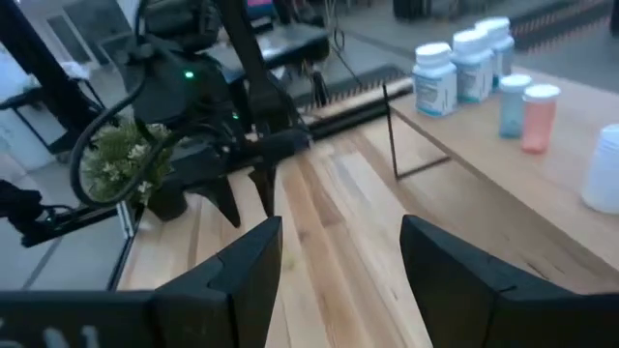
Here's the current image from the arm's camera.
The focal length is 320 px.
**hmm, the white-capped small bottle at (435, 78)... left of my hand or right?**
right

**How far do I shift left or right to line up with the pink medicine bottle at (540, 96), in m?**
right: 0.192

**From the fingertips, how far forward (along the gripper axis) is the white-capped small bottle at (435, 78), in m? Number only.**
0.299

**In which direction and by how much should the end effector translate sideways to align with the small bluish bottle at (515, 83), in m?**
right: 0.185

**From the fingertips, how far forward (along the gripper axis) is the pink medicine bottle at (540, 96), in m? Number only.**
0.189

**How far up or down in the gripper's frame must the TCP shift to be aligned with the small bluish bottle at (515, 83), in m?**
up: 0.033

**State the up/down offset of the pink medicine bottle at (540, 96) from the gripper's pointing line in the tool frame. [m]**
up: 0.024

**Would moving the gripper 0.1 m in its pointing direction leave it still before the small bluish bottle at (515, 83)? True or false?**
true

